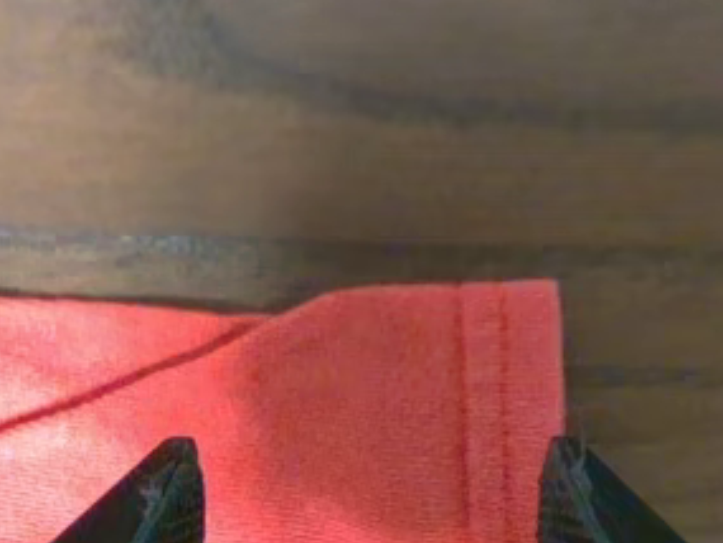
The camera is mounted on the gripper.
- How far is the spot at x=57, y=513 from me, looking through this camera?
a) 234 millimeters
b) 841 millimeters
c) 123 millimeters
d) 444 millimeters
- c
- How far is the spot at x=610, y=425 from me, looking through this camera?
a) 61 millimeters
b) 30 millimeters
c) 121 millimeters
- c
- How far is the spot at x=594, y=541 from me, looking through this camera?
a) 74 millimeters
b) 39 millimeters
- a
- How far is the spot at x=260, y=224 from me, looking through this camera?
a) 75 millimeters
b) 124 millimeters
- b
